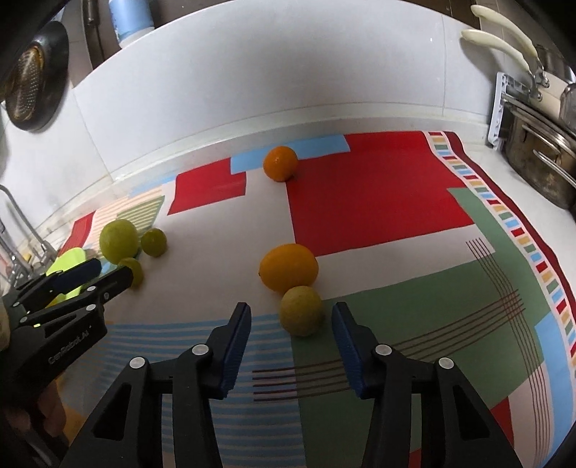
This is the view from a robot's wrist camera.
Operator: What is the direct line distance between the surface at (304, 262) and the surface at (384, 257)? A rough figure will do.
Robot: 68 mm
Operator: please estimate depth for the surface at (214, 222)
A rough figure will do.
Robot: 219 mm
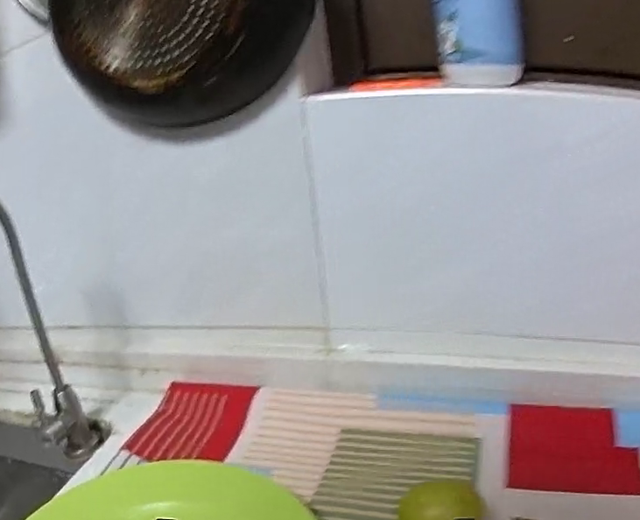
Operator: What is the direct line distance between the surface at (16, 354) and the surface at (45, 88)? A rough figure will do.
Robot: 306 mm
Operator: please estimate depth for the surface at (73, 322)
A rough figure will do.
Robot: 528 mm
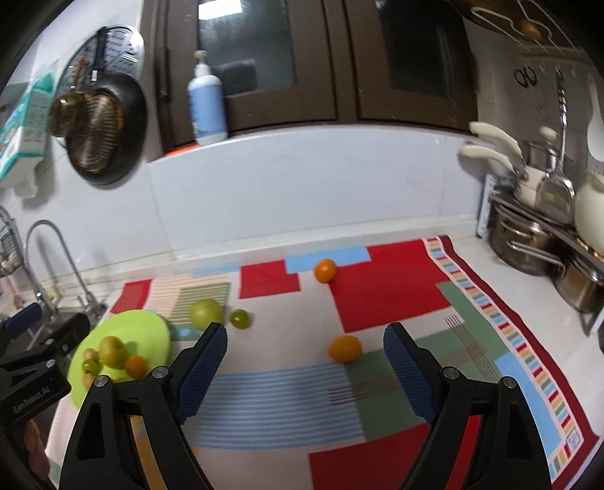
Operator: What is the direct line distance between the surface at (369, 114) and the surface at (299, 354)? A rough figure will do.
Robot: 460 mm
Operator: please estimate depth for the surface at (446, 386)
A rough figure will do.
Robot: 61 mm
